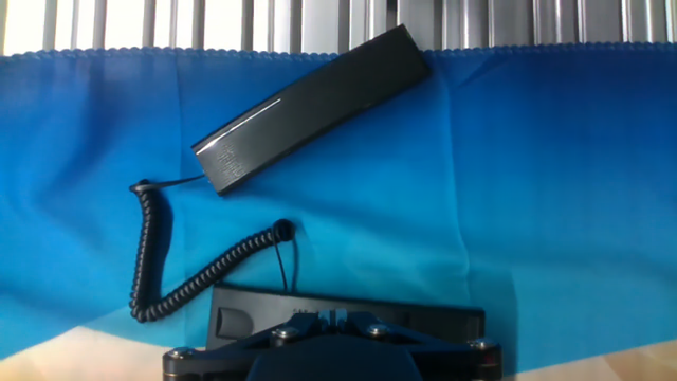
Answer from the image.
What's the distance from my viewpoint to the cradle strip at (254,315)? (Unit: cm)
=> In this image, the depth of the cradle strip at (254,315) is roughly 35.2 cm.
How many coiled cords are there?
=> Just one
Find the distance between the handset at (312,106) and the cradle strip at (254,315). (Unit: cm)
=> distance from the handset at (312,106) to the cradle strip at (254,315) is roughly 16.1 cm
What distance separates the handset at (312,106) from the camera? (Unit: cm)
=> The estimated depth of the handset at (312,106) from the camera is 35.9 cm.
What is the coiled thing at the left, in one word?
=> Cord
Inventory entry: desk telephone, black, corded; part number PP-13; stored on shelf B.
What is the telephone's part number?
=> PP-13
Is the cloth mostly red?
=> No, the cloth is mostly blue.
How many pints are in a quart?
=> Two pints
